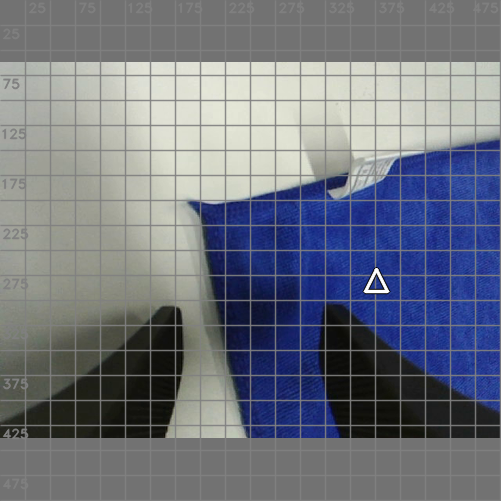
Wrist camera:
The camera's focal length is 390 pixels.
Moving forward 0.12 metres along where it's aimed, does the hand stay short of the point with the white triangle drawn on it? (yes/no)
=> no
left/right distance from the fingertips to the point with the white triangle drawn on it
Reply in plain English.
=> It's 0.055 metres right.
